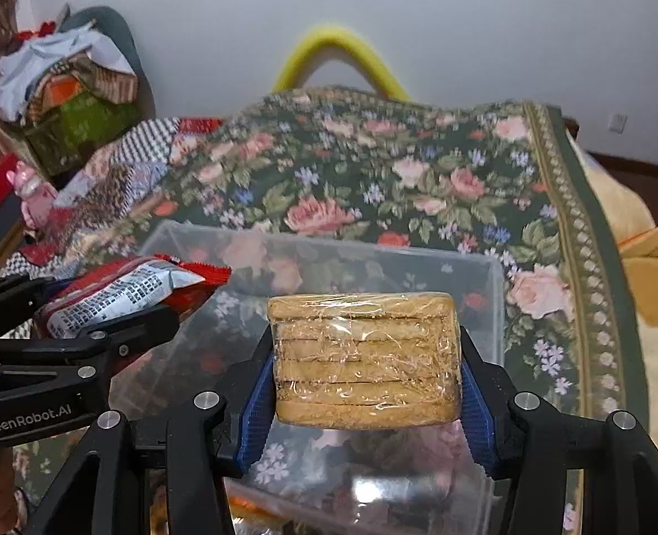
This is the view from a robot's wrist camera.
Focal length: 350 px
Operator: How far from the camera would you say the spot at pixel (218, 371) is? (in mm)
Robot: 246
Operator: What depth would a depth sensor at the camera report for the floral cloth at (351, 170)? (in mm)
Robot: 369
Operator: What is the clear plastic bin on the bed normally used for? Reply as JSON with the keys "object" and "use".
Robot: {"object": "clear plastic bin", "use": "storing or holding items"}
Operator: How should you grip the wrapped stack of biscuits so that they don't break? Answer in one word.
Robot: Gently
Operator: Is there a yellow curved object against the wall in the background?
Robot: Yes, a yellow arched object stands out against the pale wall.
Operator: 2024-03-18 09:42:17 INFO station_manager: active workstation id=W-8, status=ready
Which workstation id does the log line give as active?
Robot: The active workstation id is W-8.
